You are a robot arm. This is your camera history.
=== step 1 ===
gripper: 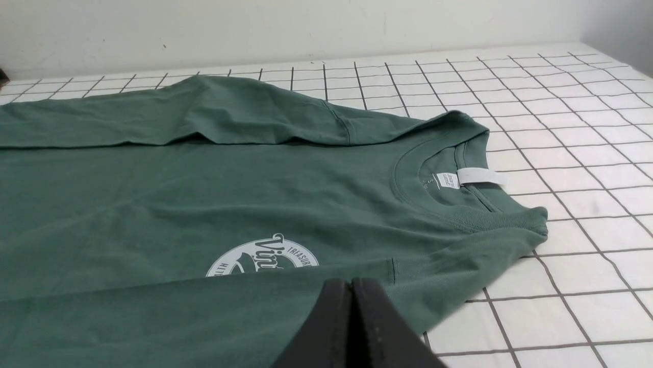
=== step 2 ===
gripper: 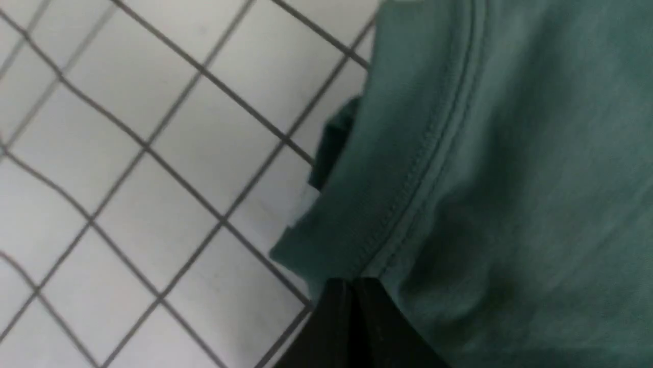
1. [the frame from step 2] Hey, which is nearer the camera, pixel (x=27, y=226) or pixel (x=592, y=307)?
pixel (x=592, y=307)
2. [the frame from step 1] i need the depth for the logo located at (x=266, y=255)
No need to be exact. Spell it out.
thirty-five centimetres
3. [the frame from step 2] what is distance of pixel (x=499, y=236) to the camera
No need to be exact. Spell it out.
fifteen centimetres
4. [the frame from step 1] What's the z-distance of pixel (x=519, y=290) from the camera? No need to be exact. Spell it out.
thirty-one centimetres
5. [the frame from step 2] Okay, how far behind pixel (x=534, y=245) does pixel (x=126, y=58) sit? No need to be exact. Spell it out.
six centimetres
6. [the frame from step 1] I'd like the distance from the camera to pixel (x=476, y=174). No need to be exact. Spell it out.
forty-three centimetres
